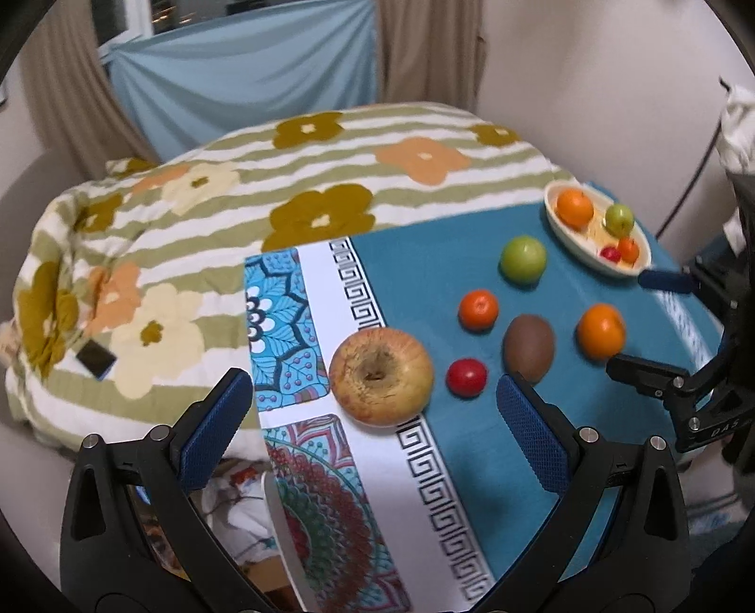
Sliding the large russet apple located at [381, 375] straight sideways in the image until it meets the green apple located at [525, 256], which direction would it travel: right or left?
Answer: Right.
Along the camera's left-right direction, which way would the large russet apple located at [381, 375] have to move to get closer to the green apple located at [525, 256]: right or left?
Answer: Right.
When resizing the outline of the large russet apple located at [381, 375] to match the small red fruit located at [465, 377], would a scale factor below 1 be an error?
Answer: No.
If a report wrongly lists one of the orange located at [478, 307] or the large russet apple located at [381, 375] as the larger, which one does it list?
Answer: The orange.
